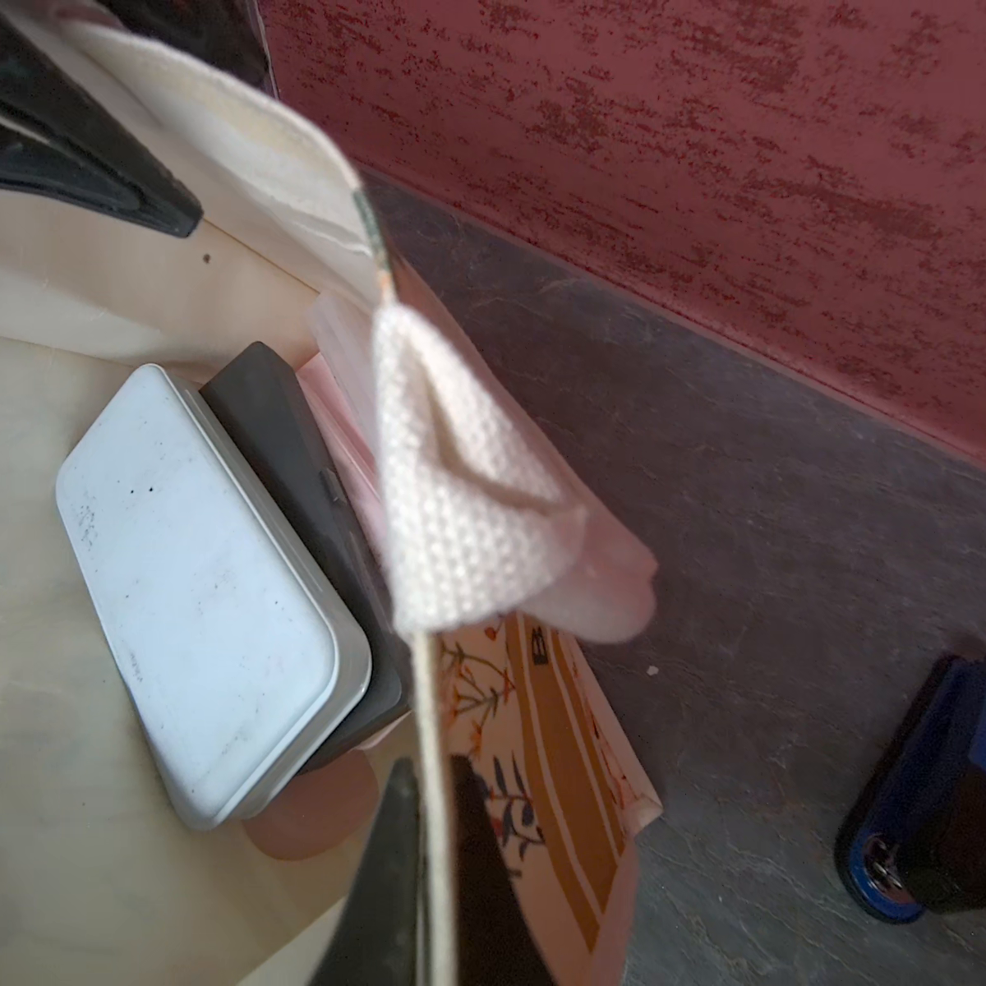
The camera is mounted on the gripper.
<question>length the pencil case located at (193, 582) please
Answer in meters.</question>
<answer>0.195 m</answer>
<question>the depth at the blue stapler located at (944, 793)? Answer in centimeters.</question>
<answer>27.2 cm</answer>
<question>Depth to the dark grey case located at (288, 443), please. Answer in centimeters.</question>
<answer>26.8 cm</answer>
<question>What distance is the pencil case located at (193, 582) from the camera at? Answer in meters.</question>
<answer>0.233 m</answer>
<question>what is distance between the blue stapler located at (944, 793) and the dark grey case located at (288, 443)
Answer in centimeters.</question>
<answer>36.0 cm</answer>
